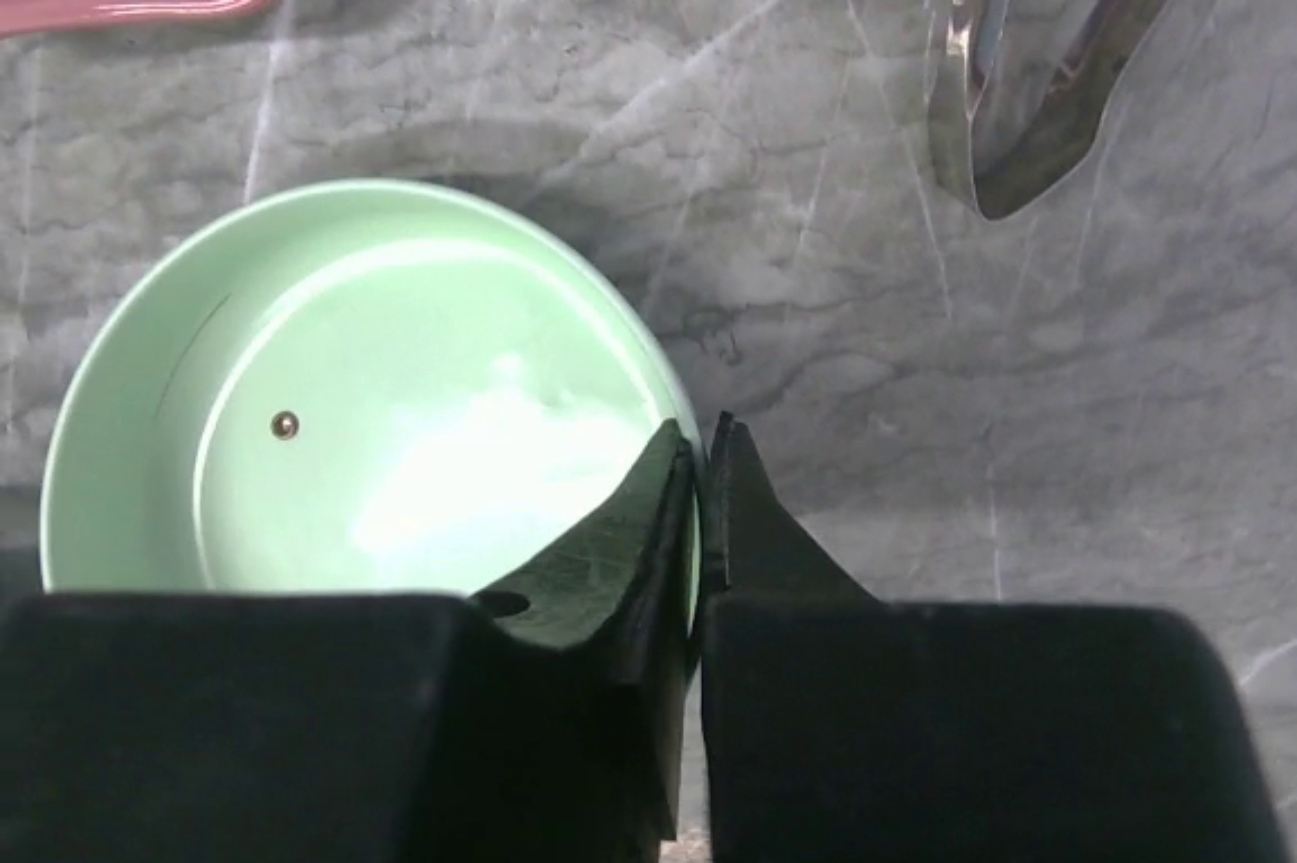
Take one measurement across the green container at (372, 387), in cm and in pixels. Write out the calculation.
Physical size ≈ 10.1 cm
Edge pixels: (72, 383), (681, 390)
Apparent size = √((681 - 72)² + (390 - 383)²) = 609 px
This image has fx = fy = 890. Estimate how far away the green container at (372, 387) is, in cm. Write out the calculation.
Distance from the camera = focal length · physical size / apparent size = 890 · 10.1 / 609 = 14.8 cm
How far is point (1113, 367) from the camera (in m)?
0.17
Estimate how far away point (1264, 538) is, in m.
0.18
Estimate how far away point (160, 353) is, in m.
0.15
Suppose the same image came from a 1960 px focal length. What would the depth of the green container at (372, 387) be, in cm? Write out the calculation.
Distance from the camera = focal length · physical size / apparent size = 1960 · 10.1 / 609 = 32.5 cm
